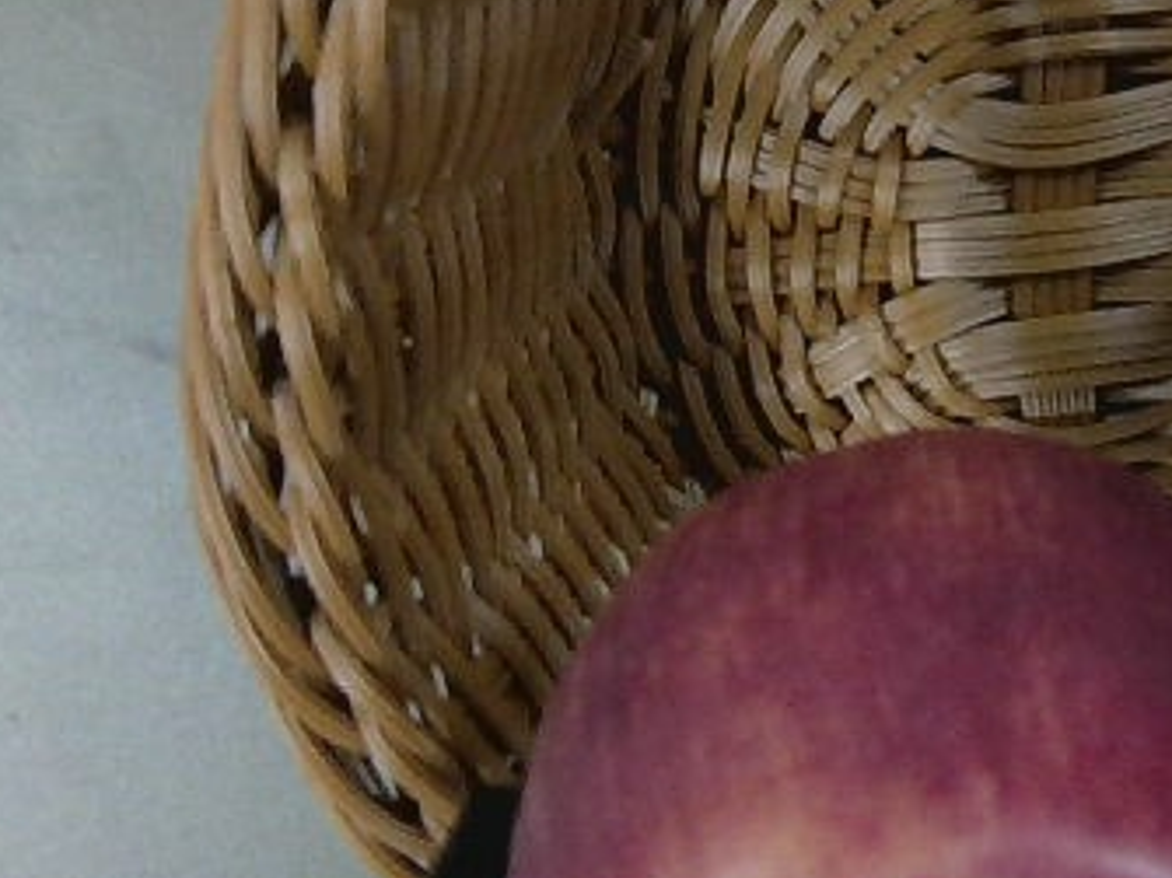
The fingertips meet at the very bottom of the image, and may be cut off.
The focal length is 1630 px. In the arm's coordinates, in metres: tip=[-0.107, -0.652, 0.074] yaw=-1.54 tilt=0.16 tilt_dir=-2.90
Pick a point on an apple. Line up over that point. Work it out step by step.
Apple: pixel (949, 774)
Spot straight below the gripper: (886, 521)
Gap right in the picture ≈ -0.002 m
Gap up in the picture ≈ 0.027 m, ignoring height (the point only appears below the landing spot because of the viewpoint)
Picture right, in the arm's axes = (cos(yaw), sin(yaw)) = (cos(-1.54), sin(-1.54)) = (0.031, -1.000)
Picture up, in the arm's axes = (-sin(yaw), cos(yaw)) = (1.000, 0.031)
Move = gap right × picture right + gap up × picture up = -0.002 × (0.031, -1.000) + 0.027 × (1.000, 0.031) = (0.027, 0.003) m
Goal = tip + move = (-0.107, -0.652) + (0.027, 0.003) = (-0.080, -0.649) m
Length of the move = √(0.027² + 0.003²) = 0.027 m
Lined up already (within 0.02 m)? 0.027 ≥ 0.02, so no
